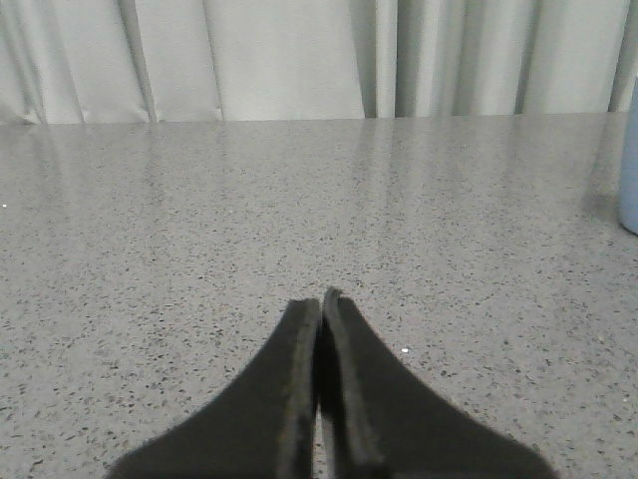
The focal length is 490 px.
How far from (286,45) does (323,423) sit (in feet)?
1.875

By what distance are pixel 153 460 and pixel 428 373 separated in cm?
18.4

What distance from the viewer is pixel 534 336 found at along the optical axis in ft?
0.798

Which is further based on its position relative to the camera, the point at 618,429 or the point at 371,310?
the point at 371,310

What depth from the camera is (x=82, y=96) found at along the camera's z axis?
2.032 ft

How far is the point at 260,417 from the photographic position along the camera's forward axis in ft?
0.213

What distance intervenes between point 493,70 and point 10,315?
1.998 ft

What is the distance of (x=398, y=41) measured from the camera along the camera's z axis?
0.636 meters

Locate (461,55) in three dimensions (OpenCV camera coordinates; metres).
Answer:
(0.187, -0.218, 0.657)

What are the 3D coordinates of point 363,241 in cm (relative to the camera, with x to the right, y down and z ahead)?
(3.0, 1.5, 33.5)

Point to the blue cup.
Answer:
(628,165)

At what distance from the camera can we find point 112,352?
233 millimetres

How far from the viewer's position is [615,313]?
0.857ft

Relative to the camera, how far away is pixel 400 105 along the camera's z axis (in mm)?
676

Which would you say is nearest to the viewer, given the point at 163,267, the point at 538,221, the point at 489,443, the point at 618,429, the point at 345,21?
the point at 489,443

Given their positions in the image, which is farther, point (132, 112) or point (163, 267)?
point (132, 112)

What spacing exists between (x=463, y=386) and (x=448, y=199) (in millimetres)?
217

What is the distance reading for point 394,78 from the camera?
2.118ft
